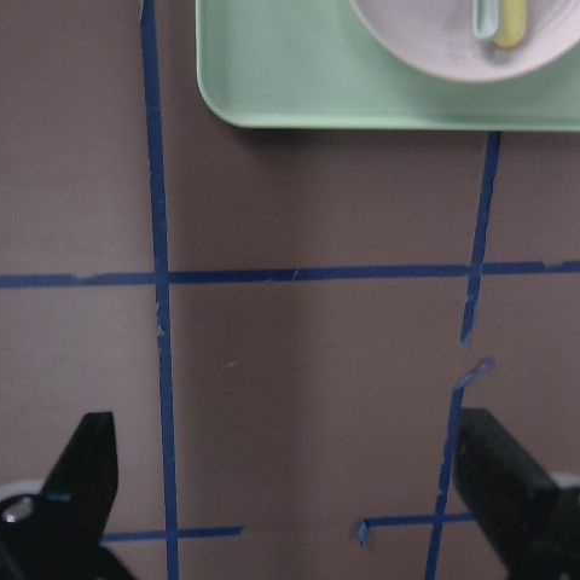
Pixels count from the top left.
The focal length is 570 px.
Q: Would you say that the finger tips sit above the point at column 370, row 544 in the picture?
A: yes
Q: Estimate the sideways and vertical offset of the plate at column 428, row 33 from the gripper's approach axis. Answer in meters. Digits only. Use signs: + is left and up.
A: -0.11, 0.16
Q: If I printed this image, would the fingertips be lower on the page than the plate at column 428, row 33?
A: yes
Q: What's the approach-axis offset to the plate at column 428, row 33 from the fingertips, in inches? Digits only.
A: 10
